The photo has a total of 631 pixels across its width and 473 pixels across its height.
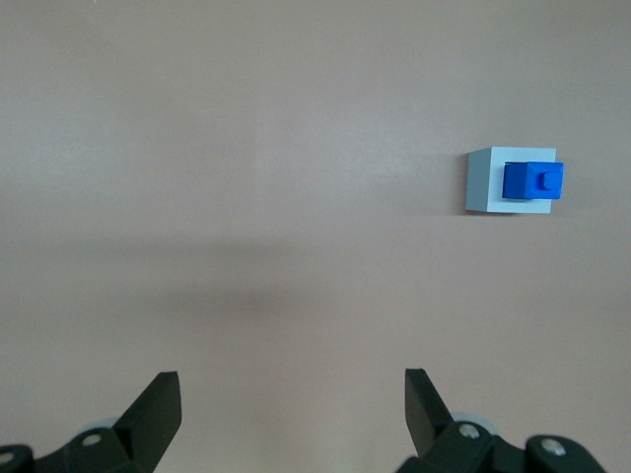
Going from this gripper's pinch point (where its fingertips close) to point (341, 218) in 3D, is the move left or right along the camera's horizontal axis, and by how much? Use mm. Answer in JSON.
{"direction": "right", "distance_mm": 44}

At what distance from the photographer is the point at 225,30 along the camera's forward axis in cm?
57.5

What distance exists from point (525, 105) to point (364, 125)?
257mm

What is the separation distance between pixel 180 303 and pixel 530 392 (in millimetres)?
613

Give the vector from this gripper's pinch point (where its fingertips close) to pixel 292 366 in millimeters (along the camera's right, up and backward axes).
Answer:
(-37, -163, -481)

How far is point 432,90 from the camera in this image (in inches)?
23.20

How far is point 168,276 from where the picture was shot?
0.616 meters

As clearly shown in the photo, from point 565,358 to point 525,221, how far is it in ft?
0.816

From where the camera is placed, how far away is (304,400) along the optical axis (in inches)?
25.32

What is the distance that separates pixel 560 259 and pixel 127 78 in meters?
0.750

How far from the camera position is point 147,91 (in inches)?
22.97

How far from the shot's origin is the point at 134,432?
11.1 centimetres

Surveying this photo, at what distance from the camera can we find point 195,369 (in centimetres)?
63.4

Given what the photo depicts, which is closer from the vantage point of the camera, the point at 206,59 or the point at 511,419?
the point at 206,59

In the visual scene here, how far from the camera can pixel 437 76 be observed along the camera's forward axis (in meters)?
0.587

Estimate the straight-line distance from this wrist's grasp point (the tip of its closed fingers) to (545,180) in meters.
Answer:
0.435

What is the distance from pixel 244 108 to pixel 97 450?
55.9 cm

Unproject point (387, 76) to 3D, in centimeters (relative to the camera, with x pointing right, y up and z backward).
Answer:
(10.5, 24.9, -58.6)

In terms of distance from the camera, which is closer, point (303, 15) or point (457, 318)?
point (303, 15)

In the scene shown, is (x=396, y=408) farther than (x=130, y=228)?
Yes

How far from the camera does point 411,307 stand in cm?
62.8

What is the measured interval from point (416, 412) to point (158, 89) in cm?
61.1

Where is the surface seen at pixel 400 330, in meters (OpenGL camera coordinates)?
(0.135, -0.156, -0.632)

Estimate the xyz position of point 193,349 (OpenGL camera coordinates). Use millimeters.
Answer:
(-210, -187, -630)

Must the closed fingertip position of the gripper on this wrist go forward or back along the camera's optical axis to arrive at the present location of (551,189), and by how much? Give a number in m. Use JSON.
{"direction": "forward", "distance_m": 0.311}
